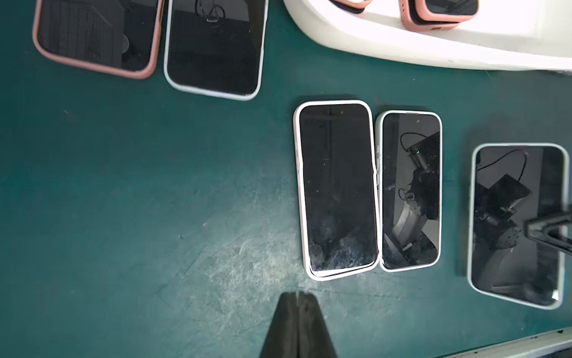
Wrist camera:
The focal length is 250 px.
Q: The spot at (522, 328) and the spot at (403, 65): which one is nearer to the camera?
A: The spot at (403, 65)
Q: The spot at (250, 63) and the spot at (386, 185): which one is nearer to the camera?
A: The spot at (250, 63)
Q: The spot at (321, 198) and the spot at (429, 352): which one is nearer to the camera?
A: The spot at (321, 198)
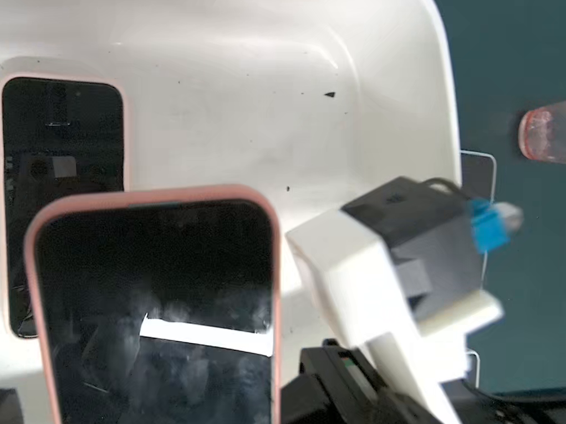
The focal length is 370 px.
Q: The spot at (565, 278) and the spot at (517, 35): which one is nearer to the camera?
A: The spot at (517, 35)
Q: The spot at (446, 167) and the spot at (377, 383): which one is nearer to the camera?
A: The spot at (377, 383)
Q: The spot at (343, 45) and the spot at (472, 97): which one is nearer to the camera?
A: The spot at (343, 45)
